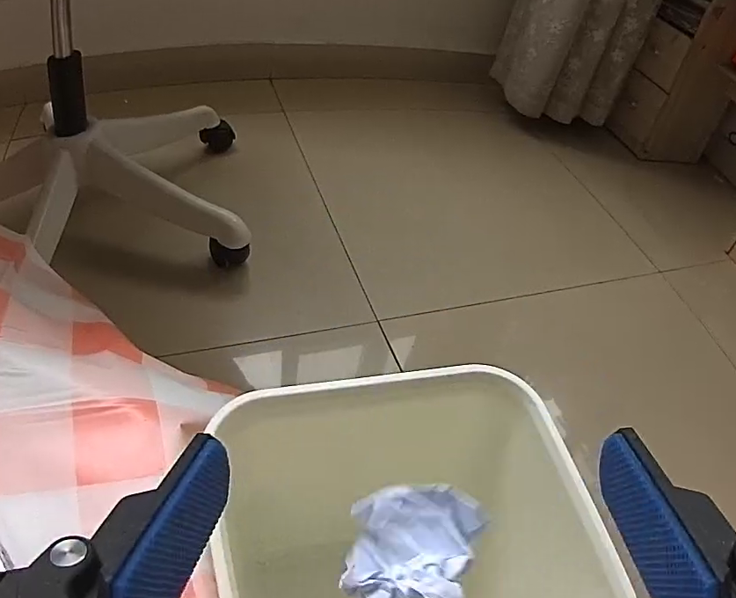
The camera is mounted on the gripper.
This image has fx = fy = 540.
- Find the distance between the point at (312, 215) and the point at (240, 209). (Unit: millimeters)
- 118 mm
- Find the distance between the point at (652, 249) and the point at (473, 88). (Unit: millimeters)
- 658 mm
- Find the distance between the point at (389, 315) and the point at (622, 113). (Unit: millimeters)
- 982 mm
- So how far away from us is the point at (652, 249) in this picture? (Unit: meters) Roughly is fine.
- 0.99 m
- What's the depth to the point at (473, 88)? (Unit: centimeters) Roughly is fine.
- 135 cm
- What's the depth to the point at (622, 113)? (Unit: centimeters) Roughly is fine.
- 128 cm
